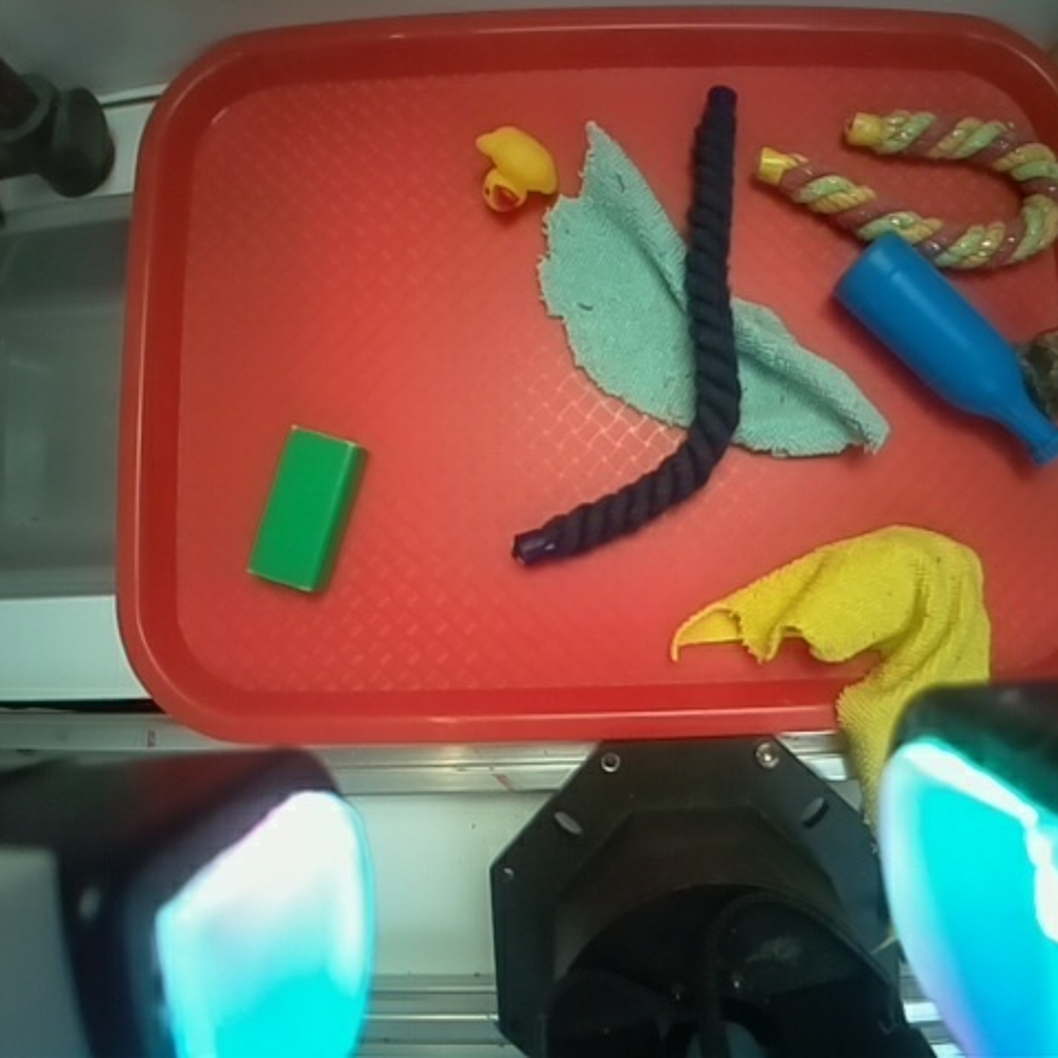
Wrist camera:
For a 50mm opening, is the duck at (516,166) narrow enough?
yes
